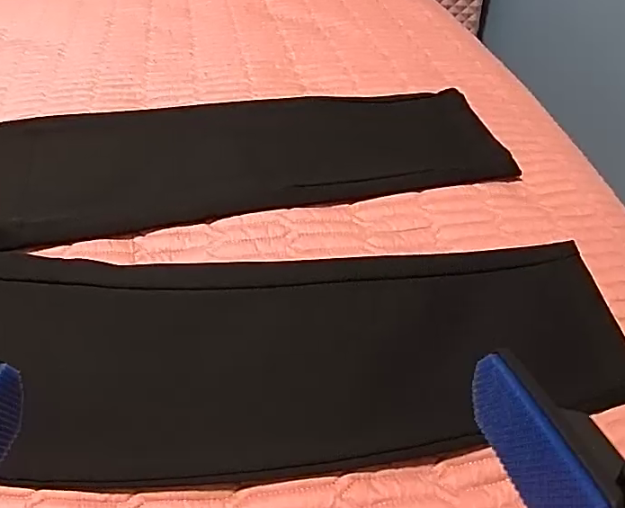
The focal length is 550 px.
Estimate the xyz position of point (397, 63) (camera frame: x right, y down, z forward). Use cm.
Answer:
(12.1, -25.9, 72.4)

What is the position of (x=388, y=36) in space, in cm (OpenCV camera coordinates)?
(12.2, -32.8, 79.2)

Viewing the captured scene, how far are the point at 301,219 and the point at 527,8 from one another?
4.122 ft

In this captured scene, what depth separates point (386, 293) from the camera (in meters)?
0.438

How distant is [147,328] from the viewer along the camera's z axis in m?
0.397

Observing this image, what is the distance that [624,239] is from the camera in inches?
19.83

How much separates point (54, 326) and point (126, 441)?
11.7cm

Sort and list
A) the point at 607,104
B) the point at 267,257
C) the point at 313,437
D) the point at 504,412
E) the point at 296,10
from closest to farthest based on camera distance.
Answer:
the point at 504,412
the point at 313,437
the point at 267,257
the point at 296,10
the point at 607,104

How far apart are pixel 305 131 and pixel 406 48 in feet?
0.943

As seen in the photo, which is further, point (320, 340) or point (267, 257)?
point (267, 257)

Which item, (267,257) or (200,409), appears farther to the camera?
(267,257)

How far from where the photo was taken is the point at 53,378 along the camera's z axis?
1.177 ft

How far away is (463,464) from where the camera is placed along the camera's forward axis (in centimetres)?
34.4

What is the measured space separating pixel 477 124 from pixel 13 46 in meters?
0.701

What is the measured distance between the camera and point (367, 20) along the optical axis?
2.723ft

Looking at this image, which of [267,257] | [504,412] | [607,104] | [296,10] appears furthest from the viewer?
[607,104]

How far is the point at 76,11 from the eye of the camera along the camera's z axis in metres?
0.839

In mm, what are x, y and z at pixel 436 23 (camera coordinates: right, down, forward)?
(212, -371, 838)

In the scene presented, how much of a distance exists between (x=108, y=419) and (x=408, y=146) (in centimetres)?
40.4

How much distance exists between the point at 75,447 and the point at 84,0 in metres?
0.854

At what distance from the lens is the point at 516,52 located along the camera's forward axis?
1.479 m

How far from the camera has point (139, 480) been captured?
1.039ft
